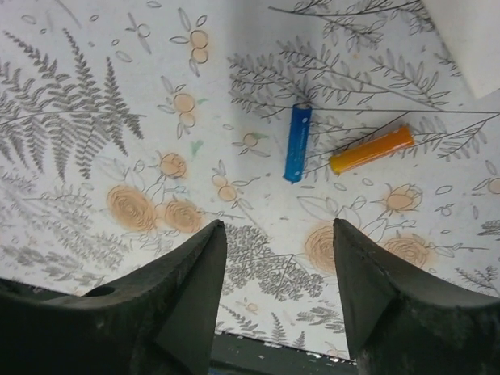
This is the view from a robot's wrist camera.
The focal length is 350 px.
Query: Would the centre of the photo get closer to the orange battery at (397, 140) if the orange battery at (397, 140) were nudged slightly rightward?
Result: No.
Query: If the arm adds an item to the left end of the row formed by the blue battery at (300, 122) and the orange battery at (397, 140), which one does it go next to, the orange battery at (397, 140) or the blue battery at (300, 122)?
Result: The blue battery.
